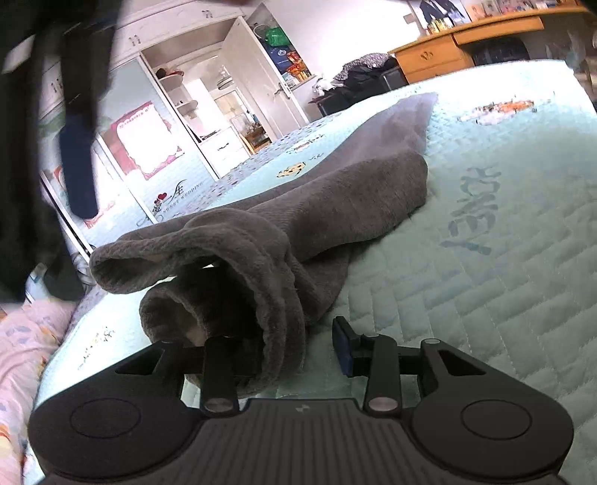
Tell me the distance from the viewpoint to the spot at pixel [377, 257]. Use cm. 20 cm
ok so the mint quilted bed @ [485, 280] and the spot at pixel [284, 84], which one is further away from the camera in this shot The spot at pixel [284, 84]
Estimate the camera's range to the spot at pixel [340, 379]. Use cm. 13 cm
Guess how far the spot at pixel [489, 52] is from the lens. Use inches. 38 in
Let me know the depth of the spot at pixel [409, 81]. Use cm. 141 cm
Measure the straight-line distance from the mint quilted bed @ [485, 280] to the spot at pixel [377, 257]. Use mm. 84 mm
